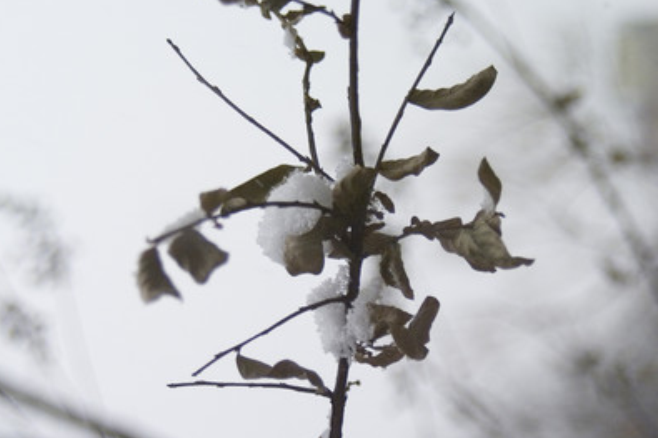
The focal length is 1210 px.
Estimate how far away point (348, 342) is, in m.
0.391
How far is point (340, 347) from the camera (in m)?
0.392
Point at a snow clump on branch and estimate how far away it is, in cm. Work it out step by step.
Location: (292, 215)
Endpoints: (264, 253), (317, 177)
Size in pixels = sqrt((317 - 264)^2 + (253 - 177)^2) = 93 px
True size ≈ 3.0 cm
Distance = focal length * true size / size in pixels = 1210 * 3.0 / 93 = 39.0 cm
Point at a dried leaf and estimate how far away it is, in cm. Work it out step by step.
Location: (480, 243)
Endpoints: (440, 230), (530, 263)
Size in pixels = sqrt((530 - 440)^2 + (263 - 230)^2) = 96 px
True size ≈ 2.9 cm
Distance = focal length * true size / size in pixels = 1210 * 2.9 / 96 = 36.6 cm
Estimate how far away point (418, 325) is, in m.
0.388
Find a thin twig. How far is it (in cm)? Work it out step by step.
Location: (237, 210)
Endpoints: (147, 238), (332, 209)
Size in pixels = sqrt((332 - 147)^2 + (238 - 209)^2) = 187 px
True size ≈ 5.7 cm
Distance = focal length * true size / size in pixels = 1210 * 5.7 / 187 = 36.9 cm
